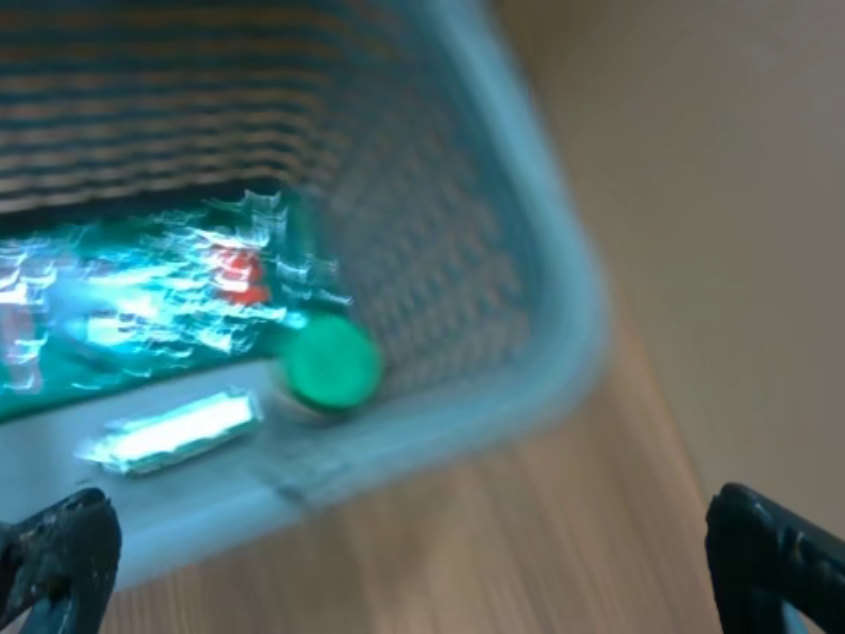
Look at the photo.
1. Which would hide a larger part of the camera image when carried close to the lens, the green round cap at pixel (x=330, y=358) or the green packet at pixel (x=67, y=314)?
The green packet.
2. An arrow in the image starts at the green round cap at pixel (x=330, y=358) and ends at the green packet at pixel (x=67, y=314). Ignoring vertical movement, which way does it point, right or left?
Left.
3. Would 'it's to the left of the green packet at pixel (x=67, y=314)' be a correct hint for locating the green round cap at pixel (x=330, y=358) in this photo?
No.
4. If a robot planned a grasp for the green packet at pixel (x=67, y=314) assuming it was the size of the green round cap at pixel (x=330, y=358), would it overestimate or underestimate the object's width?
Underestimate.
